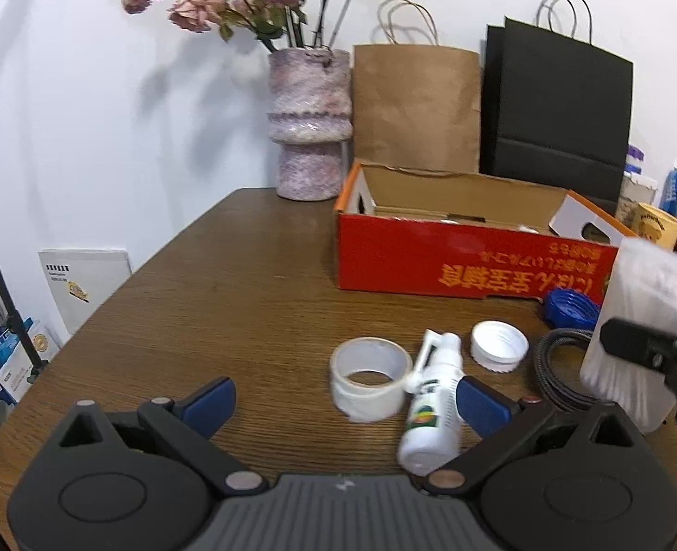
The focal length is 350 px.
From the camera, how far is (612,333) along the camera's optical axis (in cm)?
12.3

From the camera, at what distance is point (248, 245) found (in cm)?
39.1

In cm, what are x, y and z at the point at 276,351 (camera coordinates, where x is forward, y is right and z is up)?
(23.6, -4.3, -5.3)

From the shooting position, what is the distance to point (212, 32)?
515mm

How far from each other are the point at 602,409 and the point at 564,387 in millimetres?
135

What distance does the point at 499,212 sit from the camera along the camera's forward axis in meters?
0.473

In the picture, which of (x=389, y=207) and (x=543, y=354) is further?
(x=389, y=207)

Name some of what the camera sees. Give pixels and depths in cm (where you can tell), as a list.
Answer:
- white spray bottle (430, 407): 15.7 cm
- tape roll (370, 379)
- white cap (499, 346): 21.5 cm
- wooden table (237, 281): 32.0 cm

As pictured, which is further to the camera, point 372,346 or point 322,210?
point 322,210

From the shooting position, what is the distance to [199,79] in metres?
0.561

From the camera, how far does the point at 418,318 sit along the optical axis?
0.271 metres

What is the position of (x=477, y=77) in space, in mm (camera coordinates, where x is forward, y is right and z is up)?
(465, 222, 325)

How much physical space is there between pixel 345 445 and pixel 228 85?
64.0cm

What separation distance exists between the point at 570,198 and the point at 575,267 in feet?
0.781

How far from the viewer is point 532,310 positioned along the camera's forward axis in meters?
0.278

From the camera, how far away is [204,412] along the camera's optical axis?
0.106 m

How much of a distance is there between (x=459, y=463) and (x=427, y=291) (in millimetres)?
239

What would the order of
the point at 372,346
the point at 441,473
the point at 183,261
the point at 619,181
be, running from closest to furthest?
the point at 441,473, the point at 372,346, the point at 183,261, the point at 619,181
